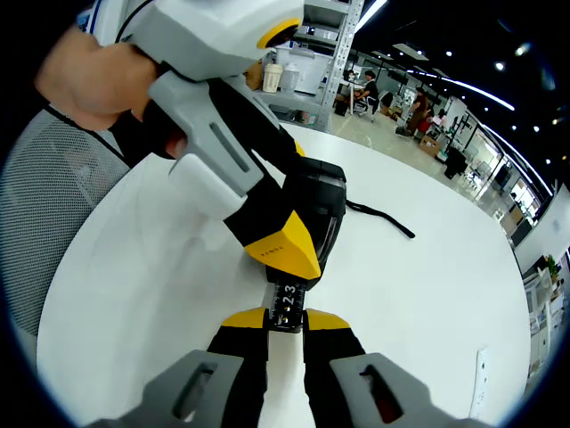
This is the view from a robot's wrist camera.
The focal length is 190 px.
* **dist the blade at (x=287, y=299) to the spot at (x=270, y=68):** 97.0 cm.
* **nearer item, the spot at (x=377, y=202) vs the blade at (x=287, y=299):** The blade at (x=287, y=299).
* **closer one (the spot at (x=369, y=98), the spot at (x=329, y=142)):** The spot at (x=329, y=142).
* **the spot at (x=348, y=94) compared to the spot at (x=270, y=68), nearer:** The spot at (x=270, y=68).
